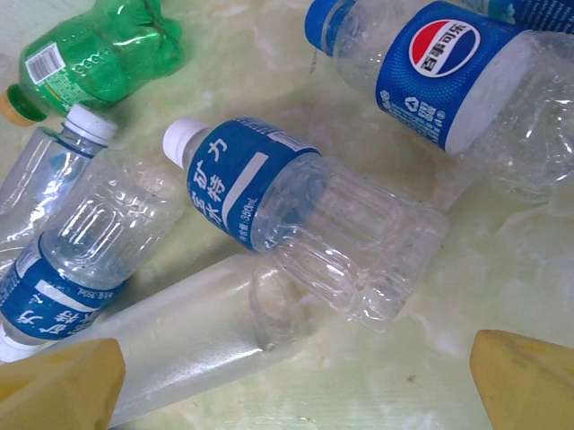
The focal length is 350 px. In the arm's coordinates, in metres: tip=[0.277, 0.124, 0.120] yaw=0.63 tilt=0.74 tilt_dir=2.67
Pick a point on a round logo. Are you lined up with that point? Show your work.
Round logo: pixel (445, 44)
Where the gripper would land, going straight down: (371, 319)
Gap right in the picture ≈ 0.049 m
Gap up in the picture ≈ 0.114 m
Picture right, in the arm's axes = (cos(yaw), sin(yaw)) = (cos(0.63), sin(0.63)) = (0.808, 0.589)
Picture up, in the arm's axes = (-sin(yaw), cos(yaw)) = (-0.589, 0.808)
Move = gap right × picture right + gap up × picture up = 0.049 × (0.808, 0.589) + 0.114 × (-0.589, 0.808) = (-0.028, 0.121) m
New position = tip + move = (0.277, 0.124) + (-0.028, 0.121) = (0.249, 0.245) m
Distance to move = √((-0.028)² + 0.121²) = 0.124 m
Lined up (within 0.02 m)? 0.124 ≥ 0.02, so no
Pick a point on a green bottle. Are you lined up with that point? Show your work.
Green bottle: pixel (99, 55)
Where the gripper would land, going straight down: (371, 319)
Gap right in the picture ≈ -0.162 m
Gap up in the picture ≈ 0.177 m
Picture right, in the arm's axes = (cos(yaw), sin(yaw)) = (cos(0.63), sin(0.63)) = (0.808, 0.589)
Picture up, in the arm's axes = (-sin(yaw), cos(yaw)) = (-0.589, 0.808)
Move = gap right × picture right + gap up × picture up = -0.162 × (0.808, 0.589) + 0.177 × (-0.589, 0.808) = (-0.235, 0.048) m
New position = tip + move = (0.277, 0.124) + (-0.235, 0.048) = (0.042, 0.172) m
Distance to move = √((-0.235)² + 0.048²) = 0.240 m
Lined up (within 0.02 m)? 0.240 ≥ 0.02, so no
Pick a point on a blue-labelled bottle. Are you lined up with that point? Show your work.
Blue-labelled bottle: pixel (353, 241)
Where the gripper would land, going straight down: (371, 319)
Gap right in the picture ≈ 0.006 m (as if seen from straight overhead; perspective puts the point's pixel left of the landing spot)
Gap up in the picture ≈ 0.035 m
Picture right, in the arm's axes = (cos(yaw), sin(yaw)) = (cos(0.63), sin(0.63)) = (0.808, 0.589)
Picture up, in the arm's axes = (-sin(yaw), cos(yaw)) = (-0.589, 0.808)
Move = gap right × picture right + gap up × picture up = 0.006 × (0.808, 0.589) + 0.035 × (-0.589, 0.808) = (-0.016, 0.032) m
New position = tip + move = (0.277, 0.124) + (-0.016, 0.032) = (0.261, 0.156) m
Distance to move = √((-0.016)² + 0.032²) = 0.036 m
Lined up (within 0.02 m)? 0.036 ≥ 0.02, so no
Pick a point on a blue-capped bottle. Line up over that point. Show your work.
Blue-capped bottle: pixel (482, 85)
Where the gripper would land, going straight down: (371, 319)
Gap right in the picture ≈ 0.060 m
Gap up in the picture ≈ 0.092 m
Picture right, in the arm's axes = (cos(yaw), sin(yaw)) = (cos(0.63), sin(0.63)) = (0.808, 0.589)
Picture up, in the arm's axes = (-sin(yaw), cos(yaw)) = (-0.589, 0.808)
Move = gap right × picture right + gap up × picture up = 0.060 × (0.808, 0.589) + 0.092 × (-0.589, 0.808) = (-0.006, 0.110) m
New position = tip + move = (0.277, 0.124) + (-0.006, 0.110) = (0.271, 0.234) m
Distance to move = √((-0.006)² + 0.110²) = 0.110 m
Lined up before moving (within 0.02 m)? 0.110 ≥ 0.02, so no
